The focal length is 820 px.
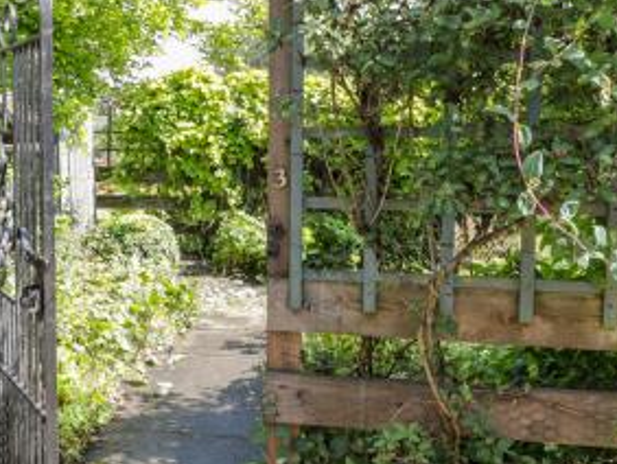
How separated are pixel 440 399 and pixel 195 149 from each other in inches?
267

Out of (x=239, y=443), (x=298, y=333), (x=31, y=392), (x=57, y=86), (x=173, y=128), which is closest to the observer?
(x=31, y=392)

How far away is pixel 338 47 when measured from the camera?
225cm

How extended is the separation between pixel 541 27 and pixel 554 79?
14 centimetres

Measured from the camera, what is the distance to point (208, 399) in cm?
479

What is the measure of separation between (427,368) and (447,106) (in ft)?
2.47

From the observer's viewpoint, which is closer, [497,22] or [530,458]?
[497,22]

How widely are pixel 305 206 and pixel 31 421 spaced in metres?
1.03

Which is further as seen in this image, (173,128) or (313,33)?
(173,128)

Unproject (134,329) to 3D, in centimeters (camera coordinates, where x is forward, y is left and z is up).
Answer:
(536, 116, -65)

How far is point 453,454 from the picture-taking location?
102 inches

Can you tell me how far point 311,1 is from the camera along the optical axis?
2.27 m

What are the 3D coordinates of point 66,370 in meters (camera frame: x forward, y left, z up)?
(4.02, 1.22, -0.71)

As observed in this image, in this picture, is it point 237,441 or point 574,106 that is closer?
point 574,106

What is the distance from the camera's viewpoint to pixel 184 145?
9001 mm

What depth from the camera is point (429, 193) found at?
2.31m

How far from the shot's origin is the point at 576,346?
2532 millimetres

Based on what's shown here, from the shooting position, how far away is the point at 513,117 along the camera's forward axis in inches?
81.5

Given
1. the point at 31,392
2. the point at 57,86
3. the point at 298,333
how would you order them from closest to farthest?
1. the point at 31,392
2. the point at 298,333
3. the point at 57,86

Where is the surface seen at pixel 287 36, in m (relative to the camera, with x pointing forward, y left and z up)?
(2.40, 0.07, 0.57)

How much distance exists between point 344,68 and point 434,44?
266mm

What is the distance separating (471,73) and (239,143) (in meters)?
7.04

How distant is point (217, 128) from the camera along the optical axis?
9.05m
